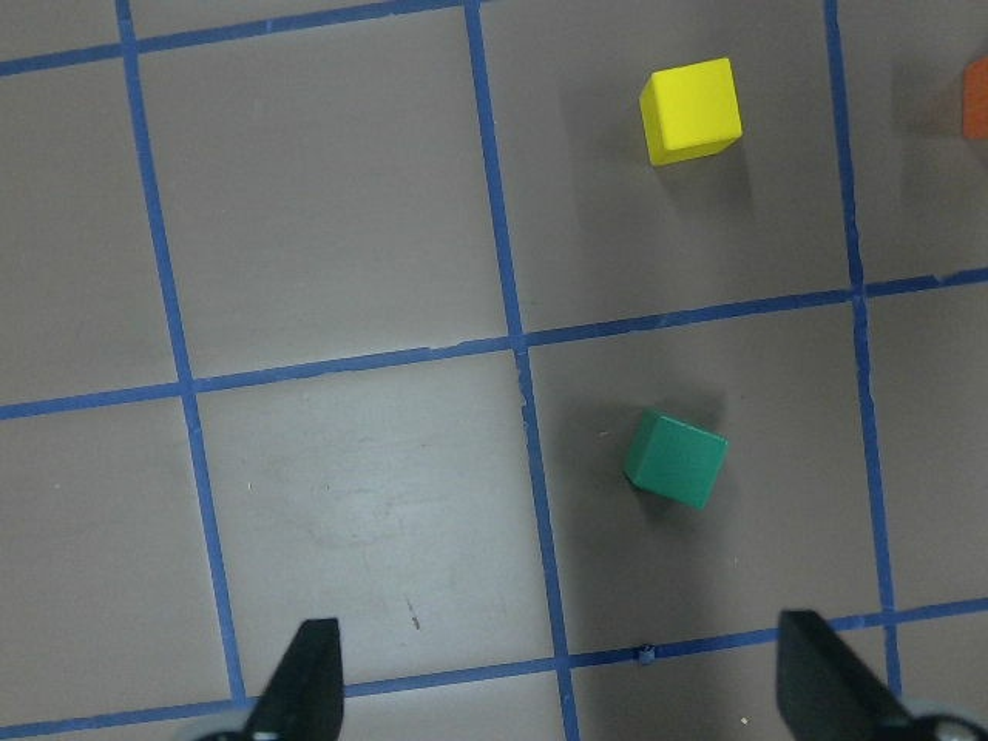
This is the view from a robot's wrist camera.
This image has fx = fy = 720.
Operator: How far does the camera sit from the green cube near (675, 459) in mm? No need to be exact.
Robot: around 464 mm
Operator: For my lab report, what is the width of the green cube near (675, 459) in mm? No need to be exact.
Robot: around 61 mm
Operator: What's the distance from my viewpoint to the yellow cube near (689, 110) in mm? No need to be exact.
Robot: around 446 mm
